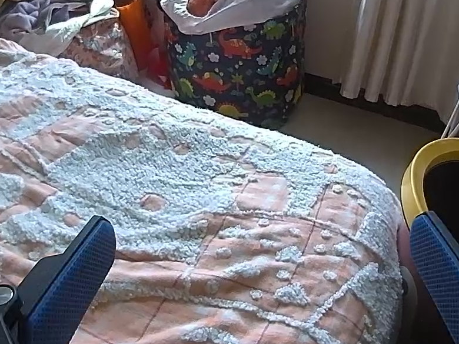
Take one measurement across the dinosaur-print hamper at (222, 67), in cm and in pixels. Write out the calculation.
Physical size ≈ 50.7 cm
Edge pixels: (170, 73), (303, 58)
Apparent size = √((303 − 170)² + (73 − 58)²) = 134 px
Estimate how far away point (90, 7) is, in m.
1.269
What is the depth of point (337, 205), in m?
0.342
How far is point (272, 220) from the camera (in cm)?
31.3
